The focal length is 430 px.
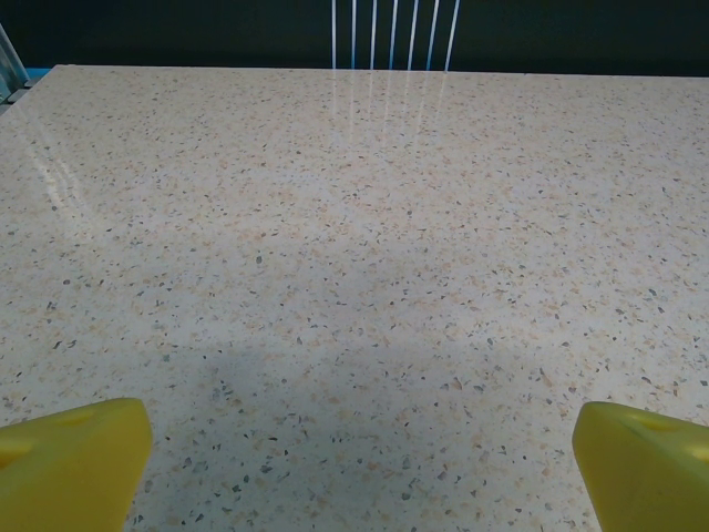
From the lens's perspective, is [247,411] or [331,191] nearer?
[247,411]

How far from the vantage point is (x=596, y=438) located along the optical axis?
8.5 cm

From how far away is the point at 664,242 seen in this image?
0.833 ft

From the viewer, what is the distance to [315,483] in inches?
6.31

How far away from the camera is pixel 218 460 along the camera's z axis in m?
0.17

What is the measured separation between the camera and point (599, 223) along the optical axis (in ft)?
0.87

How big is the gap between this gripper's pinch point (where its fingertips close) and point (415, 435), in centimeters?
9.1

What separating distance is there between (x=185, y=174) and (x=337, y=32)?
215 mm

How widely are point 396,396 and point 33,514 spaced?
139 millimetres

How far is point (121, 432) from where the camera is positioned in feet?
0.28

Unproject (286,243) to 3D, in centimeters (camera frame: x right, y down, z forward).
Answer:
(-3.9, -1.3, 24.5)

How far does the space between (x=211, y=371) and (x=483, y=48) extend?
38.9 centimetres

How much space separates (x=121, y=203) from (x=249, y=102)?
0.14 metres

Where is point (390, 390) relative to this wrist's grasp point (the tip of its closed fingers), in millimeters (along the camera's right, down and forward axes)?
(14, 20, 93)

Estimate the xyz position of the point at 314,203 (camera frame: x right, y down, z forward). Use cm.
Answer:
(-2.5, -3.9, 27.0)

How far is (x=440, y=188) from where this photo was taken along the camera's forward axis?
28.2 centimetres

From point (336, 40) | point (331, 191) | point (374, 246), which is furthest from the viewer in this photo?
point (336, 40)

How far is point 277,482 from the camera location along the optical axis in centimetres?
16.0

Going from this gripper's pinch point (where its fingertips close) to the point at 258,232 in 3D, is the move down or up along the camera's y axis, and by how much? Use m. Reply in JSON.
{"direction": "up", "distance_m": 0.053}

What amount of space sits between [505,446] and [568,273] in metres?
0.11

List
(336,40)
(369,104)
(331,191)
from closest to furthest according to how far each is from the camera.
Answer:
(331,191), (369,104), (336,40)

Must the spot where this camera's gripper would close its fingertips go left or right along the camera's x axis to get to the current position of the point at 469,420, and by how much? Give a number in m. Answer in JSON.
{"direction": "right", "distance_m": 0.046}

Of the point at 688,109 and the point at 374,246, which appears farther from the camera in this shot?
the point at 688,109

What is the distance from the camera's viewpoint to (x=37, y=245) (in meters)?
0.24

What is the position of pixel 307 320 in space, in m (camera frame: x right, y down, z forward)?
(-0.023, 0.027, 0.210)

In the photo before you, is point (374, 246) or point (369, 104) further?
point (369, 104)

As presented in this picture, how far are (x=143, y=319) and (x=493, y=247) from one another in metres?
0.19
